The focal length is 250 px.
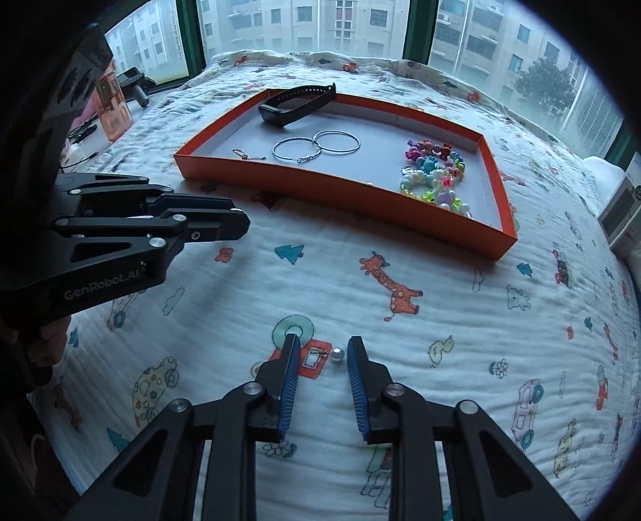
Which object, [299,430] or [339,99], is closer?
[299,430]

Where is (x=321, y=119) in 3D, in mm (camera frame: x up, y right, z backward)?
(196, -1, -262)

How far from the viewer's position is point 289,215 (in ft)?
0.582

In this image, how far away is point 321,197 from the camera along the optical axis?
0.575ft

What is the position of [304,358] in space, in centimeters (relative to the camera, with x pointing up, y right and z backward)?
(-4.3, -0.9, -12.6)

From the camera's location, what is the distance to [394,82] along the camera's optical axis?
345 millimetres

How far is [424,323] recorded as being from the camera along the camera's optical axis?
136mm

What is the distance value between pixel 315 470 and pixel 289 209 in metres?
0.170

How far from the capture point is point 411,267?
156mm

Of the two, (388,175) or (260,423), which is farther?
(388,175)

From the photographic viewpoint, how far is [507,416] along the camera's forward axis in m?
0.101

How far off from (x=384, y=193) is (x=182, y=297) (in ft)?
0.487

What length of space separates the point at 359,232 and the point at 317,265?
4.1cm

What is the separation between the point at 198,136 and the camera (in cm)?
20.1

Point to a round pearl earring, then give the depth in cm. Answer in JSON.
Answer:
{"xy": [337, 354], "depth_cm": 12.6}

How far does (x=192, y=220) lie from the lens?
115 millimetres

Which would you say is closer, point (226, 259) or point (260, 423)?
point (260, 423)

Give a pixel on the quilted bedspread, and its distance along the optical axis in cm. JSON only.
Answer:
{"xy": [441, 304], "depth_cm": 14.2}

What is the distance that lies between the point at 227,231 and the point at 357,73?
0.496 meters
